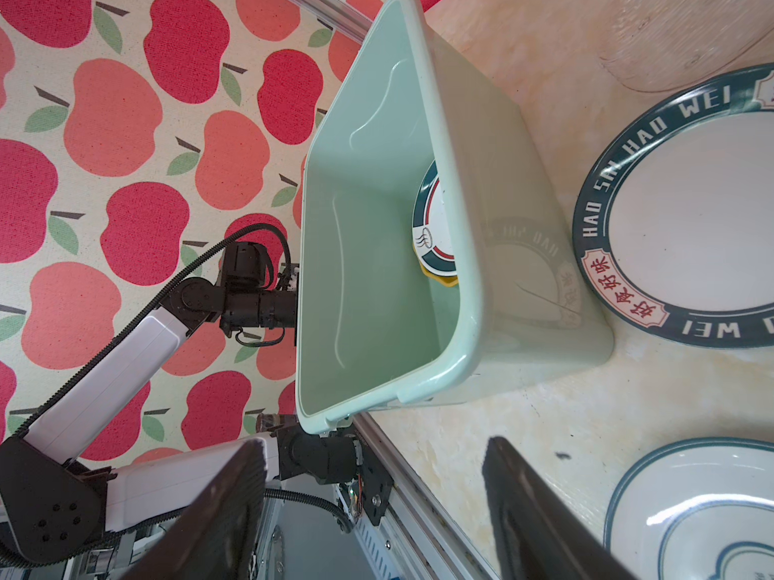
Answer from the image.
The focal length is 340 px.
> In photo terms, if a rope tied to the mint-green plastic bin located at x=514, y=326 is pulled leftwards, does the mint-green plastic bin located at x=514, y=326 move away from the centre or toward the centre?
a. away from the centre
b. toward the centre
b
> For the quickest grab of the lettered plate located at x=712, y=219, should the gripper parked at the left or right edge of the picture be used?
a. left
b. right
b
> Pulling the lettered plate located at x=712, y=219 to centre it in the picture: is the leading edge its left or right side?
a. left
b. right
a
